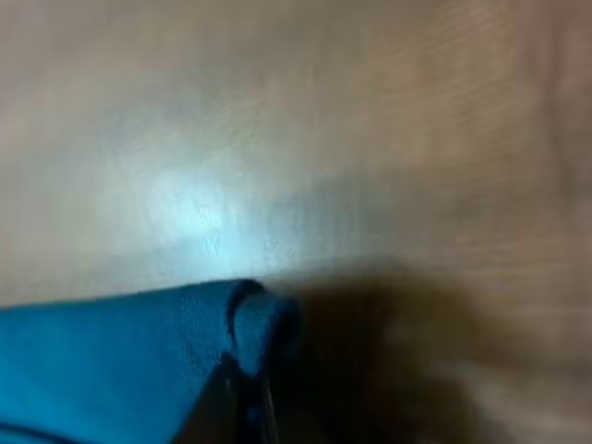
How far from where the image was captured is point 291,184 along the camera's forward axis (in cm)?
12.6

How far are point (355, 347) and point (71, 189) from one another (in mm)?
141

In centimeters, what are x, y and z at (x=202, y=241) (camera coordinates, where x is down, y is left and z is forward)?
(0.7, 3.2, 14.3)

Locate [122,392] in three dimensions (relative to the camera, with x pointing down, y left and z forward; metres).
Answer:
(0.059, 0.060, 0.142)

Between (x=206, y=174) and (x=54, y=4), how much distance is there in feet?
0.43

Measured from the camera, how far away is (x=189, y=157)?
0.15m

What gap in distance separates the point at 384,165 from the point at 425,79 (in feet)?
0.08

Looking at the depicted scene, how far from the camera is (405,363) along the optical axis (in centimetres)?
10.9

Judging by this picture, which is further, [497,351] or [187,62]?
[187,62]

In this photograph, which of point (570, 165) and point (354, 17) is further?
point (354, 17)

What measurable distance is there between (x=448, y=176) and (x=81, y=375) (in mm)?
142

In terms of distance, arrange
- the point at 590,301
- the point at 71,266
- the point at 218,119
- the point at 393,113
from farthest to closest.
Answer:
the point at 71,266 → the point at 218,119 → the point at 393,113 → the point at 590,301

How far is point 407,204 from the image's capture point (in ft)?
0.36

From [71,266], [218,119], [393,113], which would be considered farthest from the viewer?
[71,266]

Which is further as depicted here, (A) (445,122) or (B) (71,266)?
(B) (71,266)

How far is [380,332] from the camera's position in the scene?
11.2cm

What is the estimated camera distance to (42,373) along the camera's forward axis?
0.533 ft

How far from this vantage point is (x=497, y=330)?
9.9 cm

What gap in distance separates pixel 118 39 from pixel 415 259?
0.14 meters

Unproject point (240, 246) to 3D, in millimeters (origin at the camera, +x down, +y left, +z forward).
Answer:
(8, 18, 135)

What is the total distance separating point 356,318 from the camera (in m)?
0.12

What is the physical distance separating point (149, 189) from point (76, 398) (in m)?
0.08

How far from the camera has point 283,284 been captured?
127mm
